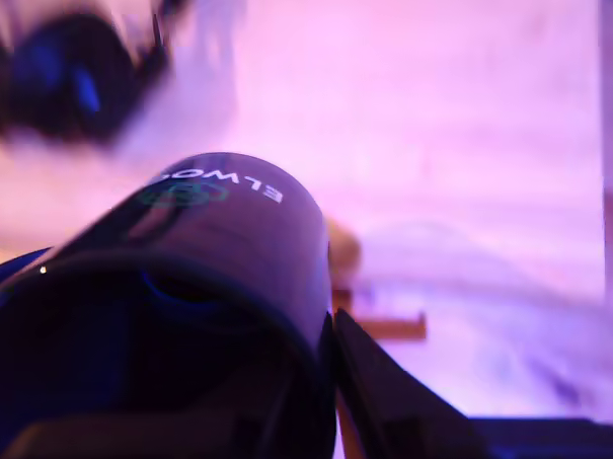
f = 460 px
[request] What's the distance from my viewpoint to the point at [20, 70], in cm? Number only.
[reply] 23.2
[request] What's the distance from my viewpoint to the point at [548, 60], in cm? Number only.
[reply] 25.0
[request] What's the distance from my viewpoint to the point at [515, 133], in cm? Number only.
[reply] 24.3
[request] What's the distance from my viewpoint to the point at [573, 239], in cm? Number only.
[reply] 23.0
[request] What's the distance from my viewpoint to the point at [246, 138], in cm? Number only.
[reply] 26.1
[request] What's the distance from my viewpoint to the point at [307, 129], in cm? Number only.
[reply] 25.8
